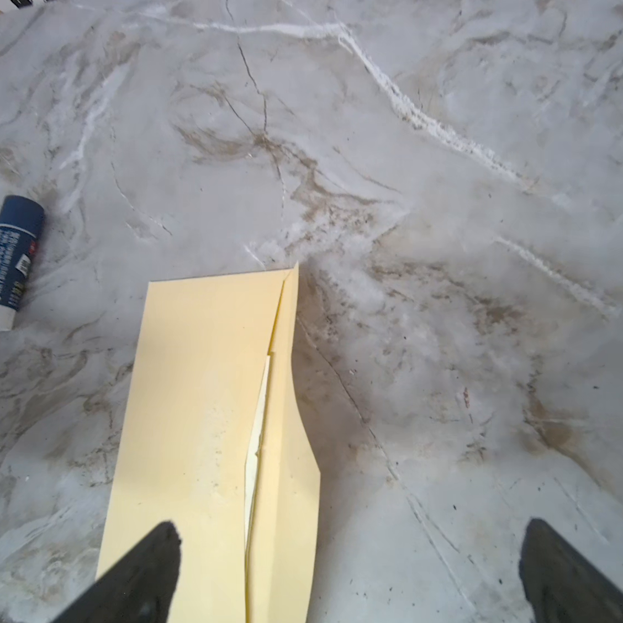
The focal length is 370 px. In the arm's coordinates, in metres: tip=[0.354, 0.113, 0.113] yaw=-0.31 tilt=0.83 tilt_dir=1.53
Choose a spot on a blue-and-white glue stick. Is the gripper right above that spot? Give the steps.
Blue-and-white glue stick: at (19, 226)
Going straight down, the gripper lands at: (403, 501)
Error right in the picture: about -0.286 m
Error up in the picture: about 0.180 m
Picture right, in the arm's axes = (cos(yaw), sin(yaw)) = (cos(-0.31), sin(-0.31)) = (0.952, -0.305)
Picture up, in the arm's axes = (-sin(yaw), cos(yaw)) = (0.305, 0.952)
Move = error right * picture right + error up * picture up = -0.286 * (0.952, -0.305) + 0.180 * (0.305, 0.952) = (-0.217, 0.259) m
Target = tip + move = (0.354, 0.113) + (-0.217, 0.259) = (0.137, 0.372) m
Length of the move = sqrt((-0.217)^2 + 0.259^2) = 0.338 m
Lined up (within 0.02 m)? 0.338 >= 0.02, so no
